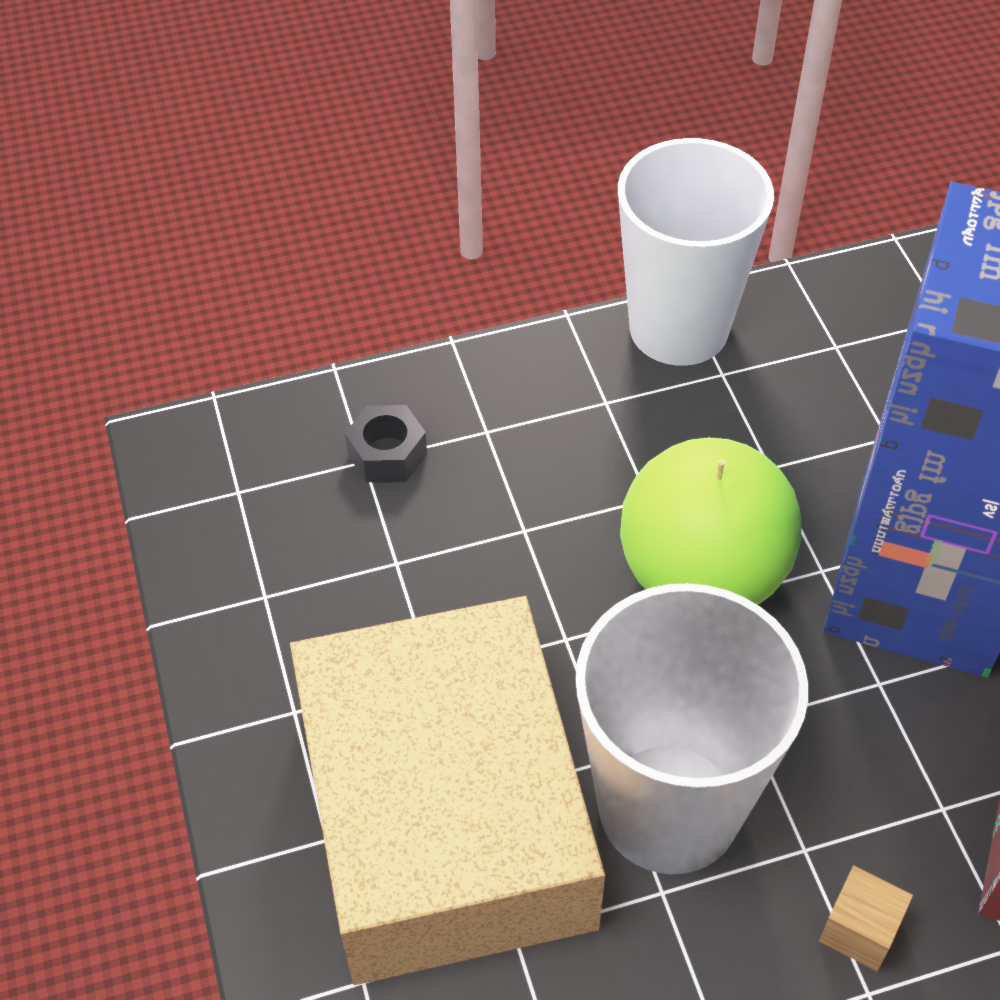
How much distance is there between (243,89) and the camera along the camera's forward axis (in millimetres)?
2146

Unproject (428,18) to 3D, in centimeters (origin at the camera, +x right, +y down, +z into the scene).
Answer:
(-10.1, -67.8, 223.2)

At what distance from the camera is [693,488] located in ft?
2.100

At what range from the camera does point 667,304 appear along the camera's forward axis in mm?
729

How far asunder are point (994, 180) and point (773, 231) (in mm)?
334

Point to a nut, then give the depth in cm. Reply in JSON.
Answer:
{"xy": [386, 427], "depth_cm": 73.8}

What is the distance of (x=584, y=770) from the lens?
2.108ft

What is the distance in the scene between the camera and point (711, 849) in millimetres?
597

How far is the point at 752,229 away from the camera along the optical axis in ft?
2.280

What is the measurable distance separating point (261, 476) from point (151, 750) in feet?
2.954

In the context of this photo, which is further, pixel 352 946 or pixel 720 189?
pixel 720 189

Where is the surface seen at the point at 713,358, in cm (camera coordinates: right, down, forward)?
(10.4, -6.9, 77.2)

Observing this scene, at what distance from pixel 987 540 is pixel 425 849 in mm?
238

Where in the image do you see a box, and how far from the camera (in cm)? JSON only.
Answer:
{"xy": [445, 790], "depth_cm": 57.9}

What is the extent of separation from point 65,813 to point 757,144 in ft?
3.959

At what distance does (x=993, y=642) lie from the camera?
64.4 cm

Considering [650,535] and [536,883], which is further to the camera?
[650,535]

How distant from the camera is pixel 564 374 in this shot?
30.18 inches

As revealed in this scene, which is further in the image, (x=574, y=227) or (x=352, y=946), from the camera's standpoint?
(x=574, y=227)
